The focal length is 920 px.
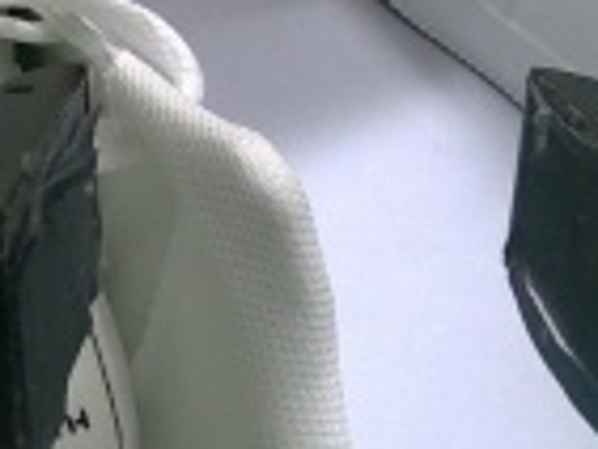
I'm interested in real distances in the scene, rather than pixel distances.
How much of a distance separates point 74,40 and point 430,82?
25.8 centimetres

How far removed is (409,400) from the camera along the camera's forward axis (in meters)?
0.26

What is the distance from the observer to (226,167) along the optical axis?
119 mm

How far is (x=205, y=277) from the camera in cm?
13.1

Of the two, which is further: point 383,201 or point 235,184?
point 383,201

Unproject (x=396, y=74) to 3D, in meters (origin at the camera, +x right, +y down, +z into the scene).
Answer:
(0.038, -0.060, 0.365)

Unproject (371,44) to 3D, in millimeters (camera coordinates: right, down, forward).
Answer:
(28, -73, 368)

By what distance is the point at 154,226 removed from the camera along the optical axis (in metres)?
0.14

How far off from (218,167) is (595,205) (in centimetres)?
4.9

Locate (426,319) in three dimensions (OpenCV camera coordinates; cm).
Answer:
(3.8, 2.9, 28.7)

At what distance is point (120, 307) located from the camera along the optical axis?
0.15m

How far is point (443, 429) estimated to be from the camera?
0.26 metres

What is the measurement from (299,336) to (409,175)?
21.1 cm

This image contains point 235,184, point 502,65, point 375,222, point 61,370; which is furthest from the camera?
point 502,65

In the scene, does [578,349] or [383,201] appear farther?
[383,201]

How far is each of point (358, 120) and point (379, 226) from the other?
0.05 m

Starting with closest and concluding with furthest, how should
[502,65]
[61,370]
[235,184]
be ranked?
[61,370] < [235,184] < [502,65]

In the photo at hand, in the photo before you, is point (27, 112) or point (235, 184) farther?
point (235, 184)

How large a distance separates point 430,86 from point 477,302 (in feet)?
0.35

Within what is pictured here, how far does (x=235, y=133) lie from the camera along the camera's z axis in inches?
4.74

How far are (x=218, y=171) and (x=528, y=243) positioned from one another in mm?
40

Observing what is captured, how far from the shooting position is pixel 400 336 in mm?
276

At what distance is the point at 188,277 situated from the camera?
13.5 centimetres
